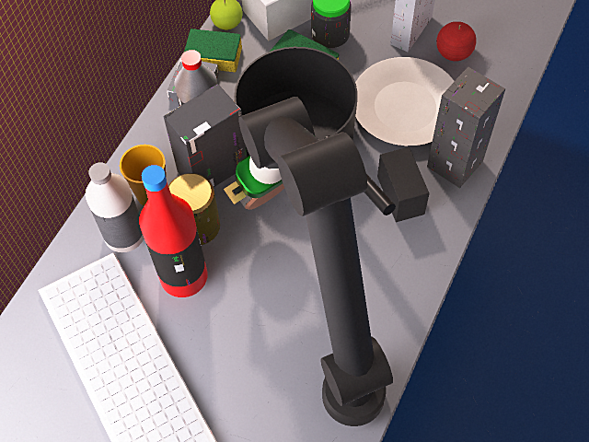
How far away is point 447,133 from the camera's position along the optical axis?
1361 mm

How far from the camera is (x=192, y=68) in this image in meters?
1.346

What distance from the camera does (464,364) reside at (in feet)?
6.741

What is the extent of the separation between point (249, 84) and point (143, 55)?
2.501ft

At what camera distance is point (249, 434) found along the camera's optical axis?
4.130ft

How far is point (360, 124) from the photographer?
1518 millimetres

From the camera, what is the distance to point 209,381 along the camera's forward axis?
1.298 meters

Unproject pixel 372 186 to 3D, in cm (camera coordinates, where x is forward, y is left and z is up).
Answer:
(129.6, -11.6, 5.1)

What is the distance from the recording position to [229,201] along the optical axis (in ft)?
4.751

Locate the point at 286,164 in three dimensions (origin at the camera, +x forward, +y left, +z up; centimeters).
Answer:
(91.6, 0.8, 5.9)

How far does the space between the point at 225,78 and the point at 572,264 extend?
1.081 m

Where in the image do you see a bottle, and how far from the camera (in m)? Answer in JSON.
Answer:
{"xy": [113, 209], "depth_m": 1.289}

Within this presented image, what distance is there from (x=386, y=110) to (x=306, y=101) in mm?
140

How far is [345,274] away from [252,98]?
0.576 meters

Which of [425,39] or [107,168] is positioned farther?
[425,39]

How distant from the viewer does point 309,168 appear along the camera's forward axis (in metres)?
0.912

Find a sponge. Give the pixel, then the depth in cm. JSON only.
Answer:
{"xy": [216, 48], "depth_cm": 155.9}

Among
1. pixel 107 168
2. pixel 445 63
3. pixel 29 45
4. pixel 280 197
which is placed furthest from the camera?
pixel 29 45

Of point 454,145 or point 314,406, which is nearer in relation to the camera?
point 314,406
